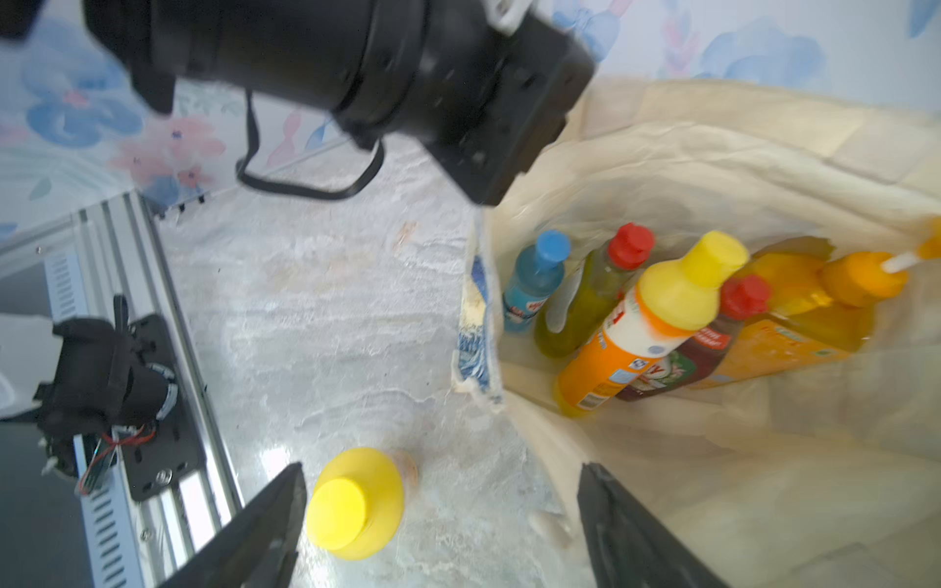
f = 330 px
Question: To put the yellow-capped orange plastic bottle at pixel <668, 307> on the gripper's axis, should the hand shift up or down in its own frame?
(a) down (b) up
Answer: (a)

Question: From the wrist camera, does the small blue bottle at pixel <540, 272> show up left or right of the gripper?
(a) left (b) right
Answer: (b)

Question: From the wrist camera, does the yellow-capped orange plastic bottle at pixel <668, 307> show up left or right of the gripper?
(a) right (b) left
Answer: (a)

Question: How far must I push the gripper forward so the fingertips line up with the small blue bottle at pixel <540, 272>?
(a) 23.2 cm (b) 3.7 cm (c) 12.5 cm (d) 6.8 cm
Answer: (a)

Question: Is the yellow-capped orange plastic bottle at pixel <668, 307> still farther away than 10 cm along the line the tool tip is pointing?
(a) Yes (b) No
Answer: (a)

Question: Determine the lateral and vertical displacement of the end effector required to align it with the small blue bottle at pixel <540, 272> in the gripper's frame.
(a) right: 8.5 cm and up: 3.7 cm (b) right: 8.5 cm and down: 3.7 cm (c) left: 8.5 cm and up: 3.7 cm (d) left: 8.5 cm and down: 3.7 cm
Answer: (b)

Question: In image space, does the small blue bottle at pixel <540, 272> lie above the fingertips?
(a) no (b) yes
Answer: (b)

